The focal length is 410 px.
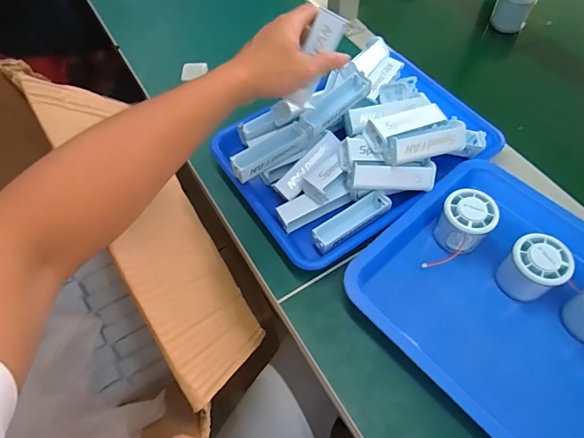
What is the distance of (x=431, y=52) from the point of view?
43.85 inches

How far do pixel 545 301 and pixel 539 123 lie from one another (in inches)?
28.20

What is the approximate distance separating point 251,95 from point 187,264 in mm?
187

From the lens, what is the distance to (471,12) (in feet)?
3.321

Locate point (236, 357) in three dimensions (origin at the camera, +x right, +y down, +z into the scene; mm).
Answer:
(-56, 141, 413)

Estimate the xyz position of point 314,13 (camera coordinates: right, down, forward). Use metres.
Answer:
(0.023, -0.212, 0.418)

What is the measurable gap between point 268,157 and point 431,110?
20.7cm

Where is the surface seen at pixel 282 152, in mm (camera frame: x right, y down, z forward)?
(-13, -84, 517)

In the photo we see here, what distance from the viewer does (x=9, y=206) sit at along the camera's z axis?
0.842 ft

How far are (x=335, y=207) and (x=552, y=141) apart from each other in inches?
29.75

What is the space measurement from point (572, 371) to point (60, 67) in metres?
1.436

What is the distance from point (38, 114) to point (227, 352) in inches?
11.10

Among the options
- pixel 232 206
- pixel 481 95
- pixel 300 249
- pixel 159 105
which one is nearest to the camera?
pixel 159 105

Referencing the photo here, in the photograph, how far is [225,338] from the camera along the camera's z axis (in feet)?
1.366

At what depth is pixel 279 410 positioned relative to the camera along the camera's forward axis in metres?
0.556

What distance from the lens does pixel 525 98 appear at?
100.3cm

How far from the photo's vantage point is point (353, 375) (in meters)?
0.422

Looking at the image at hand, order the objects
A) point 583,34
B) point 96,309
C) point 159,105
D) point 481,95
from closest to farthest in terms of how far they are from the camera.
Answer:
1. point 159,105
2. point 96,309
3. point 583,34
4. point 481,95

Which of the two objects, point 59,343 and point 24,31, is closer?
point 59,343

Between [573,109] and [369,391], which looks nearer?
[369,391]

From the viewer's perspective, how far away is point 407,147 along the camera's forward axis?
0.456 m

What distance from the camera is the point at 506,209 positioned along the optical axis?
0.502m

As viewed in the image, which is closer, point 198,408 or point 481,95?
point 198,408
